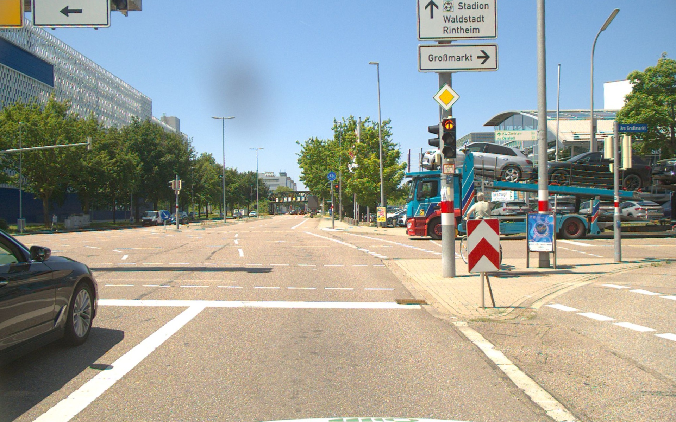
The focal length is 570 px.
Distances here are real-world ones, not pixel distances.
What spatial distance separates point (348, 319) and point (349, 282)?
3594 millimetres

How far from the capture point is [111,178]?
231ft

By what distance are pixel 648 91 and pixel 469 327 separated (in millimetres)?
26227

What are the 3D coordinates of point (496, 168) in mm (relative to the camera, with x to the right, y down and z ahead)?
(6546, -1578, 24310)

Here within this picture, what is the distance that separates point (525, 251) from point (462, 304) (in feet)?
34.4

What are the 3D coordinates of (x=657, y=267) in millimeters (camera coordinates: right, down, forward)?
(7430, 1357, 13469)

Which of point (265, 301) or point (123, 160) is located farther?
point (123, 160)

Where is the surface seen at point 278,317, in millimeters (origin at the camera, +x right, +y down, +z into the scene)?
(-901, 1450, 7849)

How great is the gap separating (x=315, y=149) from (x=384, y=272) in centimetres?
5955

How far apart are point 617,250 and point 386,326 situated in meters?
13.6

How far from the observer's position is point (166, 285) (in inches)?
419

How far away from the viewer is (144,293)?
391 inches

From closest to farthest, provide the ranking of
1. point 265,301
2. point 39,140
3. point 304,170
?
1. point 265,301
2. point 39,140
3. point 304,170

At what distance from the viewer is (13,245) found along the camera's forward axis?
197 inches

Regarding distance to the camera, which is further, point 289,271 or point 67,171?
point 67,171

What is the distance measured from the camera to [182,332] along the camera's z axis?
685 cm

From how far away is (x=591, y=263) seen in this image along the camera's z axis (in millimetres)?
14441

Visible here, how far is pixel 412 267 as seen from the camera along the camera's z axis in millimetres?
14082

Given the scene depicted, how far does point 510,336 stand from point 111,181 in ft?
256

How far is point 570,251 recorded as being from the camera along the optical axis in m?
18.0

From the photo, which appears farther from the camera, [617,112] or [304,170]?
[304,170]

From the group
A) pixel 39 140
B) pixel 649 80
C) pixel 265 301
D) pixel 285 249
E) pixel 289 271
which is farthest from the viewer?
pixel 39 140

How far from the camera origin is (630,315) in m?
7.99
